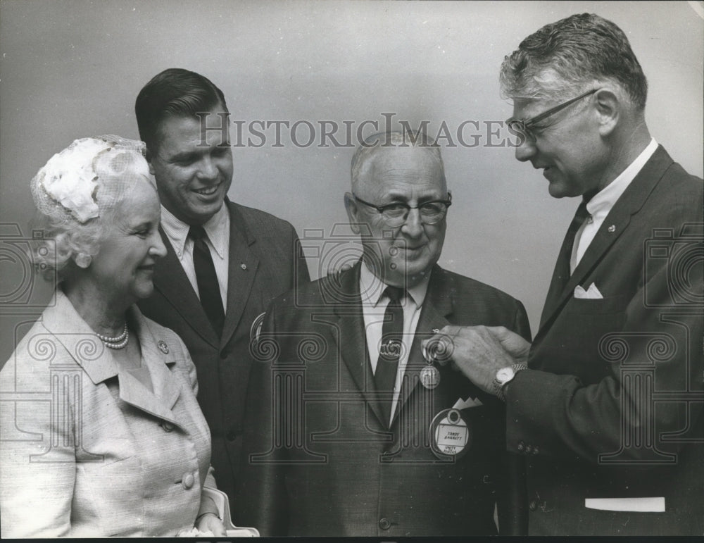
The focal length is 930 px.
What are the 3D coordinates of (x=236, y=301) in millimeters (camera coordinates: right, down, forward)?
(-470, 120, 3771)

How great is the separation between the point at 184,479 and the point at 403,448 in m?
0.88

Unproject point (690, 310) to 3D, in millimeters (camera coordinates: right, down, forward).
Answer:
(1340, 153, 3672)

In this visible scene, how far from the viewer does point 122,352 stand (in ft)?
11.5

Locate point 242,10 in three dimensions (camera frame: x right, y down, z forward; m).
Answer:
(-0.46, -1.08, 3.86)

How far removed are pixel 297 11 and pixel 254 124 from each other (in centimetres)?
51

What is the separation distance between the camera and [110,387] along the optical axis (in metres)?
3.46

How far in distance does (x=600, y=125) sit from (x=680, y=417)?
1216 millimetres

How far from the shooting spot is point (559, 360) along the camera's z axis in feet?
12.0

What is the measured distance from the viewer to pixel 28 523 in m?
3.52

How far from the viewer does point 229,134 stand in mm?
3770

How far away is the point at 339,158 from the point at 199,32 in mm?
780

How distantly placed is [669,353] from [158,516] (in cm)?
206

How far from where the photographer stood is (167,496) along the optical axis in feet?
11.2

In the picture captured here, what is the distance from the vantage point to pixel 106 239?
11.3 feet

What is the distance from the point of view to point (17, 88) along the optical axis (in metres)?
3.83

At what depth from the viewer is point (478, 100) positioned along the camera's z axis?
151 inches

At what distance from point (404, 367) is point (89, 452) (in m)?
1.25
